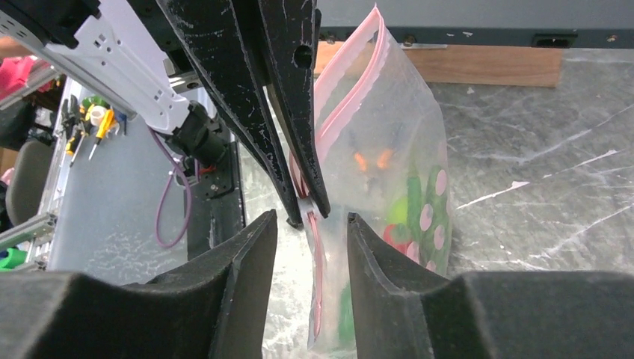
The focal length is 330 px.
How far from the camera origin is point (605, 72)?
1.530 ft

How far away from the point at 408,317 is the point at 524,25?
0.323 metres

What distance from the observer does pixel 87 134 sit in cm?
88.9

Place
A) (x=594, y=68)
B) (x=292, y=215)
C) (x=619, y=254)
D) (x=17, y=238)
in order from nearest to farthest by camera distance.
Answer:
(x=292, y=215)
(x=619, y=254)
(x=594, y=68)
(x=17, y=238)

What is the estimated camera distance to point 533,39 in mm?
292

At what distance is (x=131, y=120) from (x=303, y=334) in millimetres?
720

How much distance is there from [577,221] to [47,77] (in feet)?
5.132

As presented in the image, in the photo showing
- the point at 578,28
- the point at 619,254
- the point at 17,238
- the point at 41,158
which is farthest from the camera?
the point at 41,158

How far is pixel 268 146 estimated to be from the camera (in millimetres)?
138

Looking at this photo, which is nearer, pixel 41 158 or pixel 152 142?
pixel 152 142

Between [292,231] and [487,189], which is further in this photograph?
[292,231]

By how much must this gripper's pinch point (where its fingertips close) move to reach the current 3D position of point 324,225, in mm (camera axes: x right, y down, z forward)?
(6, 5, 17)

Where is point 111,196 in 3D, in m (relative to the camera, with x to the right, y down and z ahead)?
(-0.486, 0.042, 0.741)

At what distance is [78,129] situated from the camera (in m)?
0.912

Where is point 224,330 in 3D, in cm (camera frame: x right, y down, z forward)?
(-2.3, 3.6, 7.5)

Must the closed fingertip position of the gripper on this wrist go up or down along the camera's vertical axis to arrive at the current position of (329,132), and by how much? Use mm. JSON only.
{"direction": "up", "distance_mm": 44}

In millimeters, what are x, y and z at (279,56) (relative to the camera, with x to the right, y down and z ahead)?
(-16, -45, 120)

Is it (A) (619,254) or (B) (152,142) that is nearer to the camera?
(A) (619,254)

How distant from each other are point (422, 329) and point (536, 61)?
0.587m

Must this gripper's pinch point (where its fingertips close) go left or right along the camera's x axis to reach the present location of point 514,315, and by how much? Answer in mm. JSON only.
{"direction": "right", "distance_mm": 24}

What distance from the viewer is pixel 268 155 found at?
140mm

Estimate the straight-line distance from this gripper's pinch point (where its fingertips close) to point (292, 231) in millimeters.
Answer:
396

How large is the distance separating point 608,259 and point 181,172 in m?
0.676

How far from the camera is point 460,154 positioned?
19.34 inches

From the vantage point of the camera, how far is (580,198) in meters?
0.409

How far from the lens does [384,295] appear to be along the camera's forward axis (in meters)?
0.061

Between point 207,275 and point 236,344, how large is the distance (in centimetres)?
2.5
